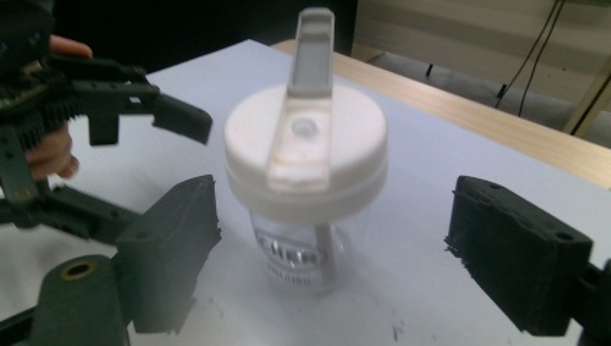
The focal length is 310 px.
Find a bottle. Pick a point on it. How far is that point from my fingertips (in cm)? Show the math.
Where the fingertips would meet: at (329, 196), depth ≈ 11.2 cm
Bottle: at (306, 131), depth ≈ 13.6 cm
Forward = object depth − fingertip depth = 13.6 − 11.2 = 2.4 cm
Right of the fingertips ≈ -0.8 cm
Down from the fingertips ≈ -2.6 cm
Distance = √(forward² + right² + down²) = √(2.4² + (-0.8)² + (-2.6)²) = 3.6 cm
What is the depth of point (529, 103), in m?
1.614
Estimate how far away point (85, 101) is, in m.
0.181
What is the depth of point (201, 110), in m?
0.215
